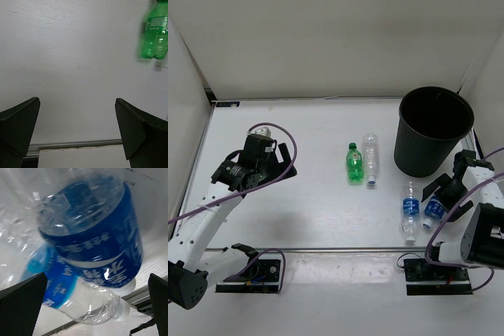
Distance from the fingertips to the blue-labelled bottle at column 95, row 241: forty-five millimetres.
